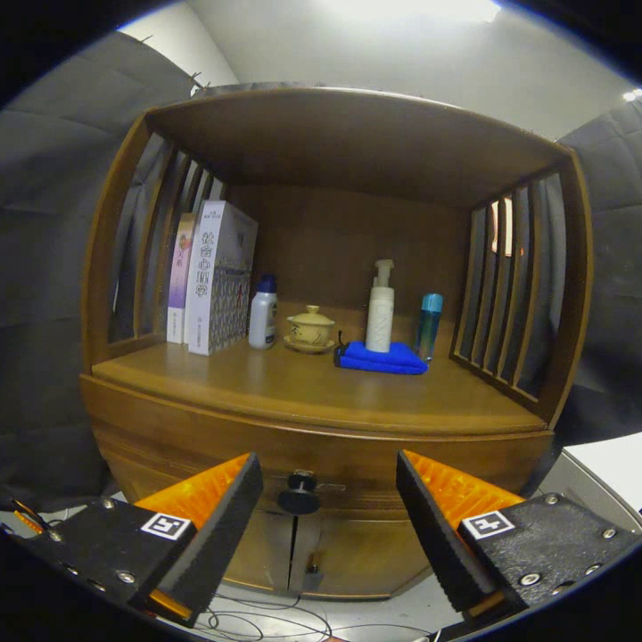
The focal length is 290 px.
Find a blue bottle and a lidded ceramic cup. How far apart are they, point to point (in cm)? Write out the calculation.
Blue bottle: pixel (429, 325), depth ≈ 48.4 cm
Lidded ceramic cup: pixel (311, 329), depth ≈ 46.4 cm
Gap across the image ≈ 20.1 cm
Depth gap = 48.4 - 46.4 = 2.0 cm
Distance = √(gap across the image² + depth gap²) = √(20.1² + 2.0²) = 20.2 cm
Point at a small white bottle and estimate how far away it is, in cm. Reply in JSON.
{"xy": [261, 312], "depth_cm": 45.0}
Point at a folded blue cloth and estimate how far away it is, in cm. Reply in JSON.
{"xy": [380, 358], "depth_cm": 42.4}
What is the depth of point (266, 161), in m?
0.411
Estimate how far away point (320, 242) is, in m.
0.559
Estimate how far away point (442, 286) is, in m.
0.565
